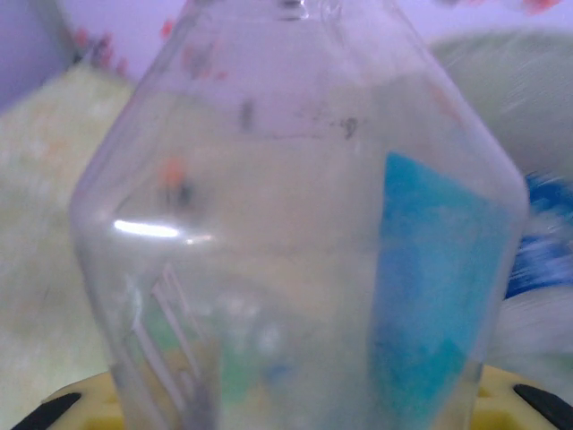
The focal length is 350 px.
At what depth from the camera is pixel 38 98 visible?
0.590 metres

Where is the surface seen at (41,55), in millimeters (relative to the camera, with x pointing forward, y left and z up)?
(645, 463, 300)

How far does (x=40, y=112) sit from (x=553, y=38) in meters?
0.682

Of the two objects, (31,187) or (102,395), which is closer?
(102,395)

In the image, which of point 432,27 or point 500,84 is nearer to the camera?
point 500,84

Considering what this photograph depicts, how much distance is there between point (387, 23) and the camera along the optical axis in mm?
374

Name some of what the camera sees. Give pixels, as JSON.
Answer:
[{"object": "blue label", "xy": [430, 296]}]

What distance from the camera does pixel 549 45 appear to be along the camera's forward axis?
24.0cm

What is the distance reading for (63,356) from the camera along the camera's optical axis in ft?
1.211

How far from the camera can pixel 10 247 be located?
0.435m

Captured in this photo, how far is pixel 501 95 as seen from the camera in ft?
0.873

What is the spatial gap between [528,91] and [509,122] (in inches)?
1.09

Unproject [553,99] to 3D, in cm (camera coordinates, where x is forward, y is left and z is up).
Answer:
(26.3, -20.2, 8.8)

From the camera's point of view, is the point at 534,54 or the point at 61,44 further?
the point at 61,44

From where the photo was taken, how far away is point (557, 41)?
0.238 metres

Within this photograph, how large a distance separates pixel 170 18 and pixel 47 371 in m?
0.493

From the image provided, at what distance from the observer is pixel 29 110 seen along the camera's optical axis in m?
0.572

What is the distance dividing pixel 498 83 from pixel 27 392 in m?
0.513
